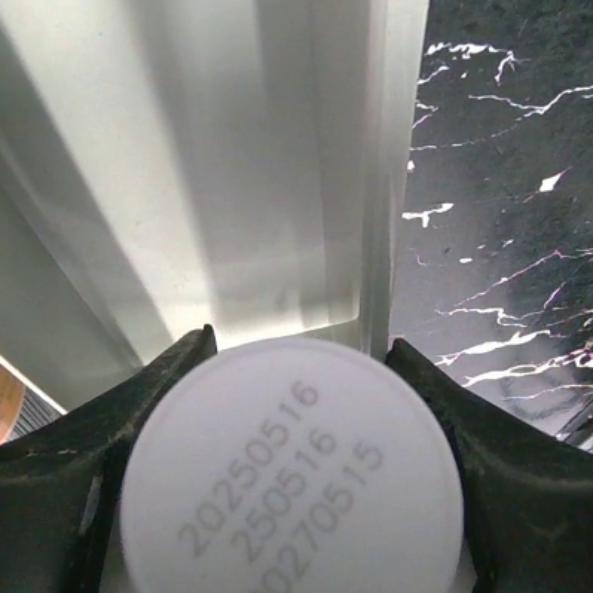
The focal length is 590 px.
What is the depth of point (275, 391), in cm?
7.6
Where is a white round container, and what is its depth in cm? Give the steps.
Position in the image: (292, 491)
Opposite edges: (125, 480), (458, 480)
Apparent size = 458 - 125 = 333 px
True size ≈ 4.0 cm
Distance from the camera = focal length * true size / apparent size = 590 * 4.0 / 333 = 7.1 cm
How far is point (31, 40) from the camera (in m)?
0.093
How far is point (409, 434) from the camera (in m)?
0.074
